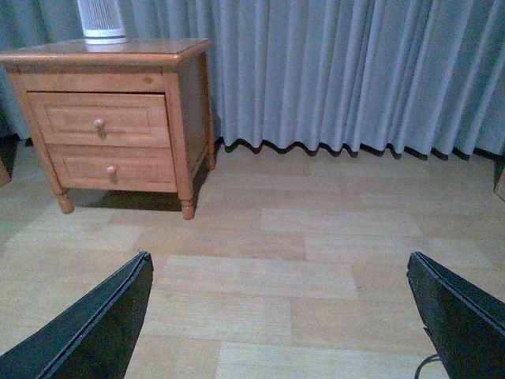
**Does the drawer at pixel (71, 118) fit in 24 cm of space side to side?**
Yes

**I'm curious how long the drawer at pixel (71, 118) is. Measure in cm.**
It's 36.5 cm long.

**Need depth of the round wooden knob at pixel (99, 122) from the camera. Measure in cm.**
Somewhere near 84.0 cm.

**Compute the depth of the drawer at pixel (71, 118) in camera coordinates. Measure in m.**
0.844 m or so.

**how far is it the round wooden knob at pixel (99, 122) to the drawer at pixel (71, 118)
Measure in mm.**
Just about 79 mm.

